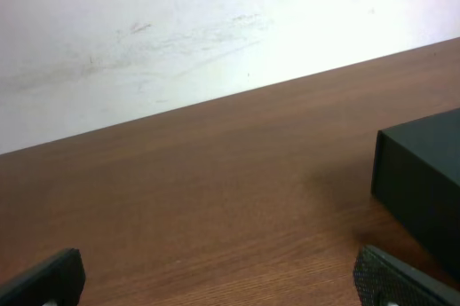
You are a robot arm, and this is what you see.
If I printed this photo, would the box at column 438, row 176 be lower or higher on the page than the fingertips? In the photo, the box at column 438, row 176 appears higher than the fingertips.
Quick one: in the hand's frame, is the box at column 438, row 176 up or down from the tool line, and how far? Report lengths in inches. Move the gripper 1.4 inches down.
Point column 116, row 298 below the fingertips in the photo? Yes.
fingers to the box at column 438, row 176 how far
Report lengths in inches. I'd put it at 8.3 inches.
